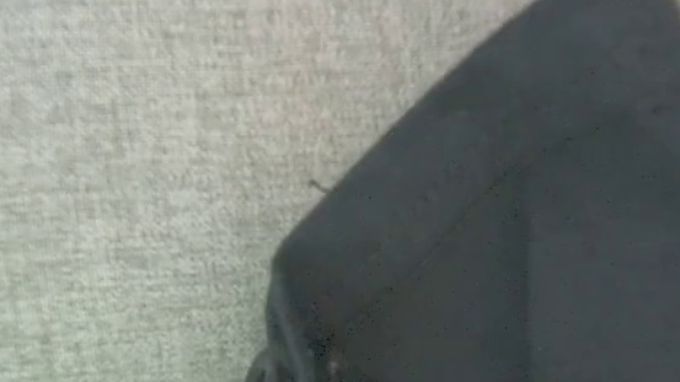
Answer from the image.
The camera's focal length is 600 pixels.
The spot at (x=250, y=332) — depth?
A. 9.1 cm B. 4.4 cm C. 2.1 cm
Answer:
A.
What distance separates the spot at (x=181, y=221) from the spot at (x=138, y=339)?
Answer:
1.9 cm
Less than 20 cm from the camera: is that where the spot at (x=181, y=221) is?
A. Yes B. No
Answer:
A.
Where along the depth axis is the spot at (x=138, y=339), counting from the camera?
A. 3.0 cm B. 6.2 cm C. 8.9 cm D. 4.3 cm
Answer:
C.
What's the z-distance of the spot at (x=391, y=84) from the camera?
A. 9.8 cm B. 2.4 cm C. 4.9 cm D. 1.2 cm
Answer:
A.
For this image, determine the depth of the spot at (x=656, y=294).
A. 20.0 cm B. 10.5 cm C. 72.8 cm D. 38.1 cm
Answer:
B.
